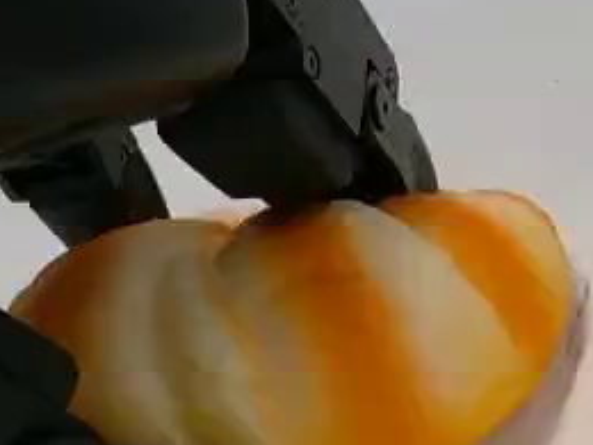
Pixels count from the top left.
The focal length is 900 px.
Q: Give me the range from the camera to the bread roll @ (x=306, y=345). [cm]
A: In camera coordinates, the bread roll @ (x=306, y=345) has a depth of 12.6 cm.
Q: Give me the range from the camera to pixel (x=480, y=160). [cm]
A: In camera coordinates, pixel (x=480, y=160) has a depth of 20.6 cm.
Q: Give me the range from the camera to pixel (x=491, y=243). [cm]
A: In camera coordinates, pixel (x=491, y=243) has a depth of 14.2 cm.
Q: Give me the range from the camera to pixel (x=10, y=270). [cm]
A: In camera coordinates, pixel (x=10, y=270) has a depth of 26.8 cm.
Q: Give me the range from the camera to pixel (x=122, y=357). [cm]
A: In camera coordinates, pixel (x=122, y=357) has a depth of 12.1 cm.
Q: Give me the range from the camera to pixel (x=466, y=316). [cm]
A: In camera coordinates, pixel (x=466, y=316) has a depth of 13.5 cm.
